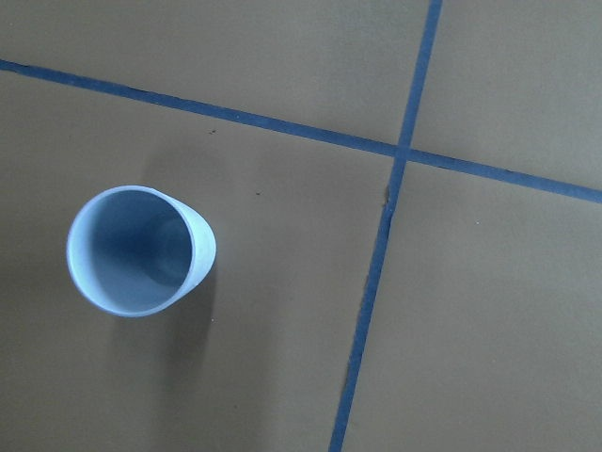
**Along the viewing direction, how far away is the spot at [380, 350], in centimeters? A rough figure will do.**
Roughly 36 cm.

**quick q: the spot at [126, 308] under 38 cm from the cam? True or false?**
True.

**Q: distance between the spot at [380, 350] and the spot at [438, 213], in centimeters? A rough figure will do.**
Roughly 12 cm.

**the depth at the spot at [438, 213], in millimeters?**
Roughly 361 mm.

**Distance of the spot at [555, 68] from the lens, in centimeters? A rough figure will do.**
Roughly 36 cm.

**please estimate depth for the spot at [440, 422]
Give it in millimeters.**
Roughly 354 mm.

